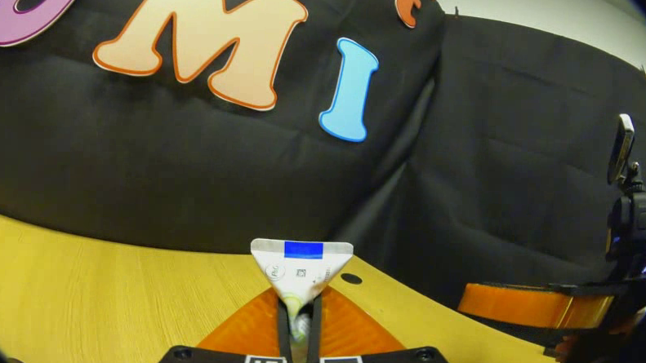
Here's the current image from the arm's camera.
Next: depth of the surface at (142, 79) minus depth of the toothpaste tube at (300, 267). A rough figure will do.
20 centimeters
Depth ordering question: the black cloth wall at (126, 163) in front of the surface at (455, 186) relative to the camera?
yes
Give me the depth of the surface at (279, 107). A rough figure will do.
51 centimeters
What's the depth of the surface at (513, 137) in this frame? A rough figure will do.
72 centimeters
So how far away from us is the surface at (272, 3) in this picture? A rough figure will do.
41 centimeters
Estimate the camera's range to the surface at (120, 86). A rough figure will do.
30 centimeters
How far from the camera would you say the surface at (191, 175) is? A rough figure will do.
43 centimeters
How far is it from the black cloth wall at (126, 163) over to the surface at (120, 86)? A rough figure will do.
15 centimeters
